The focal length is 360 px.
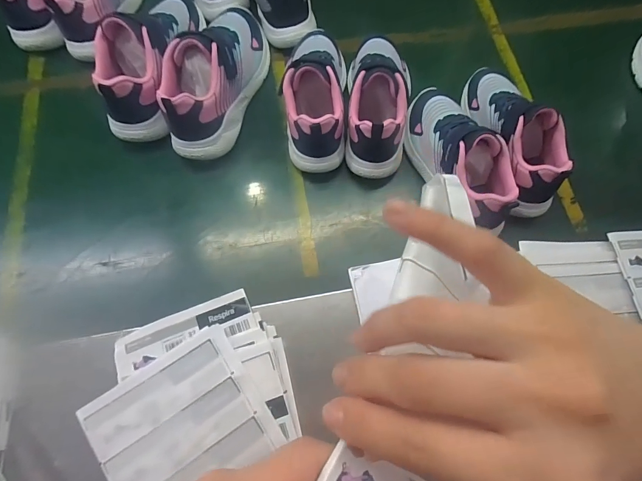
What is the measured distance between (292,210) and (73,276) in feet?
0.863

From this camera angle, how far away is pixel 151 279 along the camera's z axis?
1.457 feet

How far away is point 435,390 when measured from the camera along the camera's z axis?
11.6 cm

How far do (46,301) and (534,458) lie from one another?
48.1 cm

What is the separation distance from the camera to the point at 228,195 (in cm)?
48.6

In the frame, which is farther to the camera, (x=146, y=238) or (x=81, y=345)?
(x=146, y=238)

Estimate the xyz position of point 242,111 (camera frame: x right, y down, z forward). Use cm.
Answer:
(-10.7, -18.0, 51.5)

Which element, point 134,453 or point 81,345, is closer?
point 134,453

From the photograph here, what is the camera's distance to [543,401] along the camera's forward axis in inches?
3.96

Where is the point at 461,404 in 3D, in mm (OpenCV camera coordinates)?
(44, 51, 111)

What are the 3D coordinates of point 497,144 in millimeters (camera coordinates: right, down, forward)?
(196, -107, 391)

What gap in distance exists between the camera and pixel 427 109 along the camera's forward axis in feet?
1.524

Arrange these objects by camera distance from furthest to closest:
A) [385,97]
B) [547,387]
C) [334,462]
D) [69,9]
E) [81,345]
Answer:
[69,9], [385,97], [81,345], [334,462], [547,387]

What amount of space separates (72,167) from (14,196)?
0.268 ft

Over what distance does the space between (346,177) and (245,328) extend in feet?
0.767

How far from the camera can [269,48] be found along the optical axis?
1.822ft

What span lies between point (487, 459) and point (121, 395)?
0.360 m

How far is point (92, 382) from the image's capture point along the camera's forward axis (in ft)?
1.249

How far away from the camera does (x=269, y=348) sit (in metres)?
0.369

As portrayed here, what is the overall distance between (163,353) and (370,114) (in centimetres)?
36.0

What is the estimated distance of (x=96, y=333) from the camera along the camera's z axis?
1.324 ft

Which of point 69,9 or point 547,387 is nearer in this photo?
point 547,387

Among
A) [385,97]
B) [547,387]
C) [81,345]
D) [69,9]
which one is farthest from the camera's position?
[69,9]
